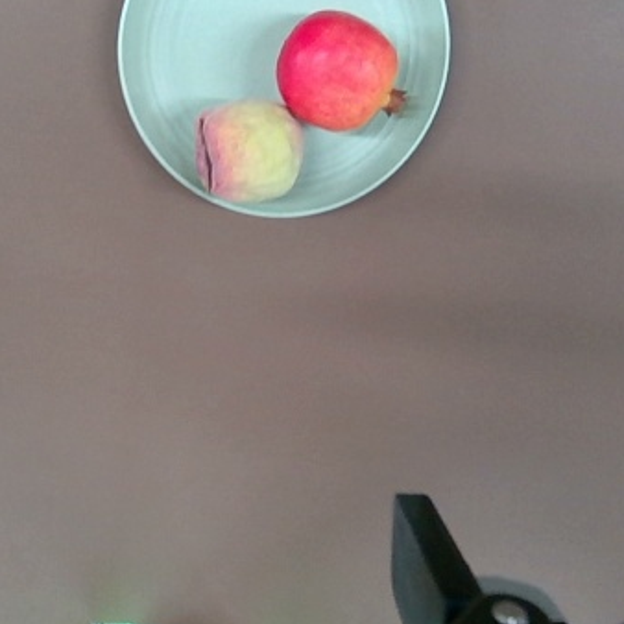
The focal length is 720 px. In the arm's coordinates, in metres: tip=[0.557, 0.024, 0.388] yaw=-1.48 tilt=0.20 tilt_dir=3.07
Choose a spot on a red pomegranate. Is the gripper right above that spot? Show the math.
Red pomegranate: pixel (336, 61)
Spot straight below the gripper: (231, 190)
Error right in the picture ≈ 0.065 m
Error up in the picture ≈ 0.081 m
Picture right, in the arm's axes = (cos(yaw), sin(yaw)) = (cos(-1.48), sin(-1.48)) = (0.091, -0.996)
Picture up, in the arm's axes = (-sin(yaw), cos(yaw)) = (0.996, 0.091)
Move = error right × picture right + error up × picture up = 0.065 × (0.091, -0.996) + 0.081 × (0.996, 0.091) = (0.087, -0.057) m
New position = tip + move = (0.557, 0.024) + (0.087, -0.057) = (0.644, -0.033) m
Length of the move = √(0.087² + (-0.057)²) = 0.104 m
Lined up (within 0.02 m)? 0.104 ≥ 0.02, so no
